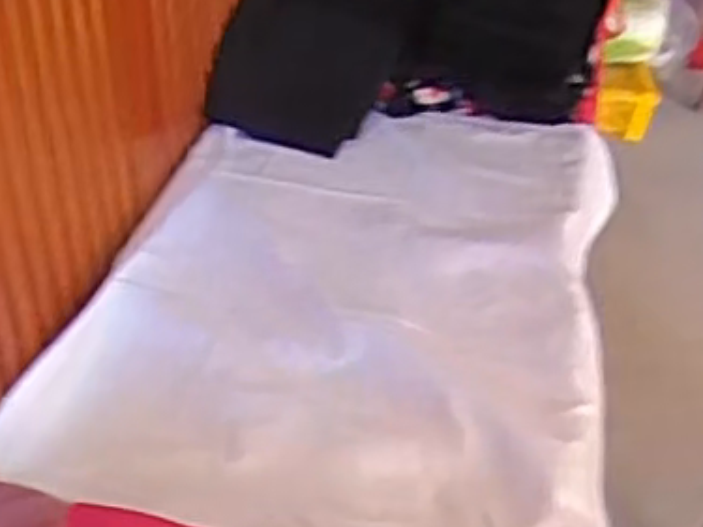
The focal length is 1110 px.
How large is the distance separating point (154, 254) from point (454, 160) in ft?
1.411

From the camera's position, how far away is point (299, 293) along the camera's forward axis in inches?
47.77

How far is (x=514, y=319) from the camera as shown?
4.038ft

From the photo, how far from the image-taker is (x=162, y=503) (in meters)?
0.937

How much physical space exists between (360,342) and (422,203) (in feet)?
0.890

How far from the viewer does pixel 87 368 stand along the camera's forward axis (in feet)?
3.445

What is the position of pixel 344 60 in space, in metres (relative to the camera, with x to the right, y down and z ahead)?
(-0.015, -0.259, 1.491)

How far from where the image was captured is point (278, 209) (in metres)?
1.349

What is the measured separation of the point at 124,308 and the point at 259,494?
0.288 metres

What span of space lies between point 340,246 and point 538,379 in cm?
27.5

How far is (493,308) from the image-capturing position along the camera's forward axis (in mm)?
1234

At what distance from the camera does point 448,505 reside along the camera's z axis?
97.8cm

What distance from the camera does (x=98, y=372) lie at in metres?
1.047

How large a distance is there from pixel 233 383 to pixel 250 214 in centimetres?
31.1

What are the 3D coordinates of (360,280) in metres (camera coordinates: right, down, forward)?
(0.007, 0.019, 1.249)

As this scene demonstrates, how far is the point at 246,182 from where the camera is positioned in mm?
1401

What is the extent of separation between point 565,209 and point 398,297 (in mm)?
288

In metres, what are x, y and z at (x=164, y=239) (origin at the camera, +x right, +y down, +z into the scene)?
(-0.212, -0.029, 1.263)
